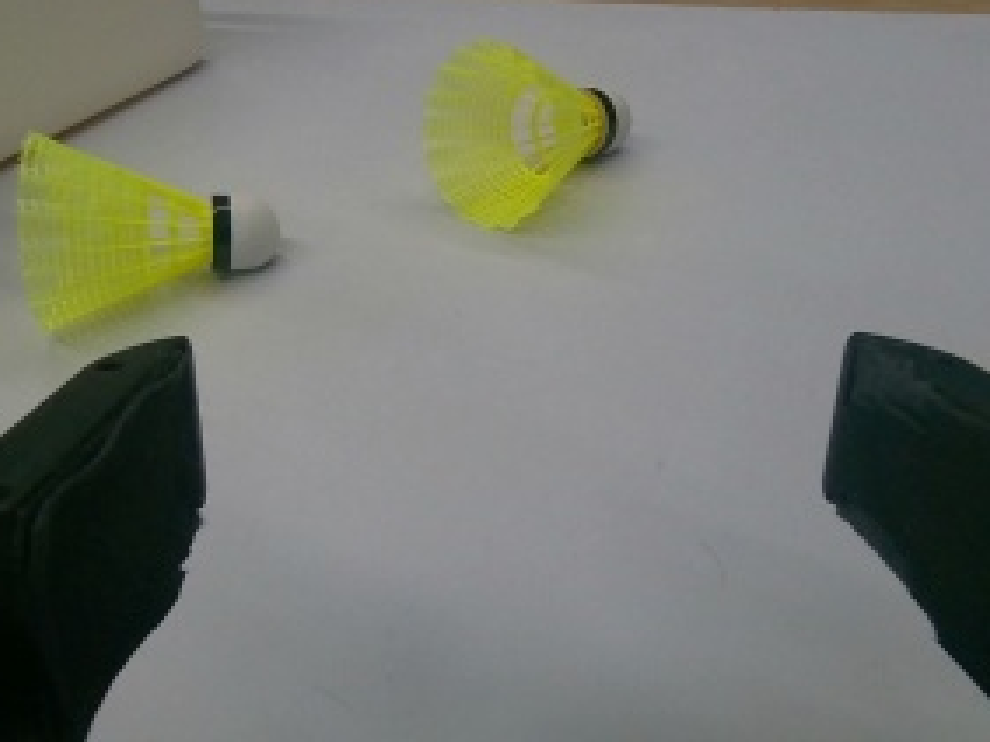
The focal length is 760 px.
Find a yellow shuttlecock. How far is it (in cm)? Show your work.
Pixel: (515, 124)
Edges: (476, 223), (547, 71)
Span in pixels = √((547 - 476)² + (223 - 71)²) = 168 px
Physical span ≈ 6.0 cm
Depth = focal length × physical span / span in pixels = 760 × 6.0 / 168 = 27.1 cm
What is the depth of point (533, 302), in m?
0.241
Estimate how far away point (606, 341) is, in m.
0.222
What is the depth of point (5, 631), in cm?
6.1
